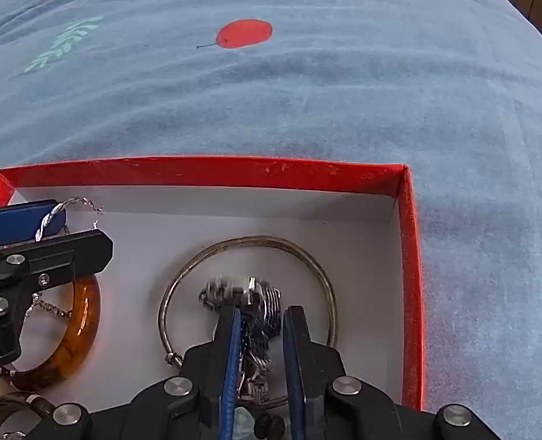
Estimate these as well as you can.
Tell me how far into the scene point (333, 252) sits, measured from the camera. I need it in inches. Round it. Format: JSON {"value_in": 6}
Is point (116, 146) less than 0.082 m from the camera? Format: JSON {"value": false}
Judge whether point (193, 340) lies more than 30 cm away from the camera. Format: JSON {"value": false}
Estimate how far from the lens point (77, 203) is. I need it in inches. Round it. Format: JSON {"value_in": 6}
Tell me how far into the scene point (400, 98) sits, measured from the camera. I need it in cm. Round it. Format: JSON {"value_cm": 19}
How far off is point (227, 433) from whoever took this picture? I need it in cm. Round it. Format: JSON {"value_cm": 7}
